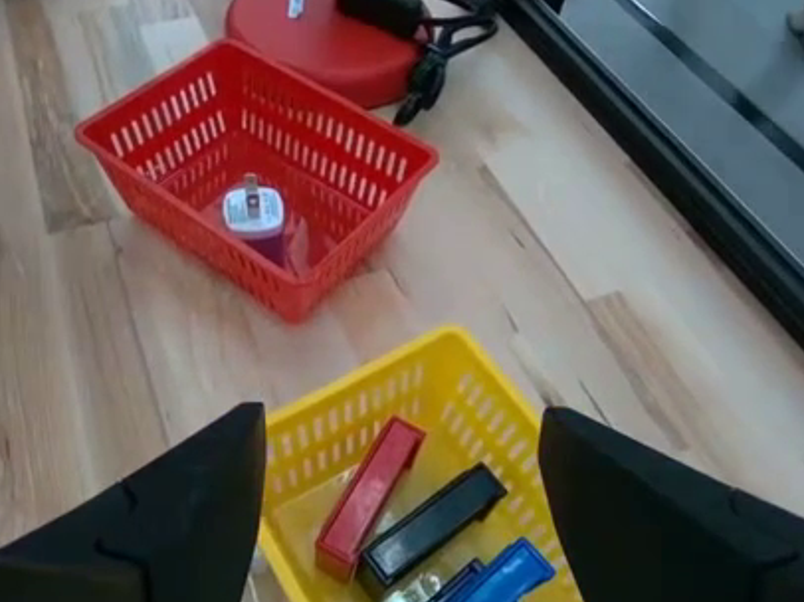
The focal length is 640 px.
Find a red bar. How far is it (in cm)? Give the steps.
Position in the image: (391, 458)
Opposite edges: (327, 570), (406, 422)
Size in the image = √((406 − 327)² + (570 − 422)²) = 168 px
Real size ≈ 6.6 cm
Depth = focal length × real size ÷ size in the image = 640 × 6.6 ÷ 168 = 25.1 cm
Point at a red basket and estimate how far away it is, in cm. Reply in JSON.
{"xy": [228, 119], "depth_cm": 39.7}
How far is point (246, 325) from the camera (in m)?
0.332
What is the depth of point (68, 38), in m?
0.458
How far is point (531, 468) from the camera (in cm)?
25.7
